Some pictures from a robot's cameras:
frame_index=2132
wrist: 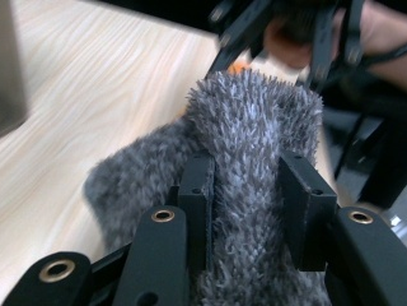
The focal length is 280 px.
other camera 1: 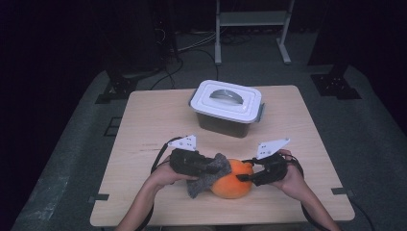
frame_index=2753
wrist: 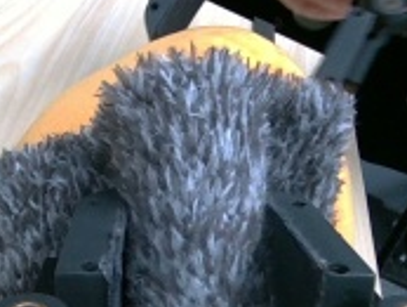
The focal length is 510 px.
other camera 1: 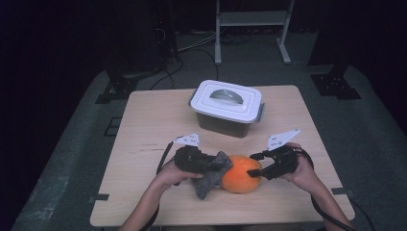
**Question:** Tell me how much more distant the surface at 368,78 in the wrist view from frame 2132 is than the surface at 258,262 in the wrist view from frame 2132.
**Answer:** 26.3 centimeters.

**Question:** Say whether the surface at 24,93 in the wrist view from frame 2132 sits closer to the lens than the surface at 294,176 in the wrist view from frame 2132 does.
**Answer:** Nope.

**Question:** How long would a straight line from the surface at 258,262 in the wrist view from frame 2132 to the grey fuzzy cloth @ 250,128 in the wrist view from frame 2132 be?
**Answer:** 4.6 centimeters.

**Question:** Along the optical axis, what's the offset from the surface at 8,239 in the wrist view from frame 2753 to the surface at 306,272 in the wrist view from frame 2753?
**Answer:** -2.3 centimeters.

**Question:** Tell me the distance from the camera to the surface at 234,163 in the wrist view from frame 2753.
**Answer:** 9.6 centimeters.

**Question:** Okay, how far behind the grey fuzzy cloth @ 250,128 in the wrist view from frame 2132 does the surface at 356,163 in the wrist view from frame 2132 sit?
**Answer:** 122.3 centimeters.

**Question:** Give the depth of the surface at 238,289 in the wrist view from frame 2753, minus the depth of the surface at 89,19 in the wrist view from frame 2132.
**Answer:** -33.2 centimeters.

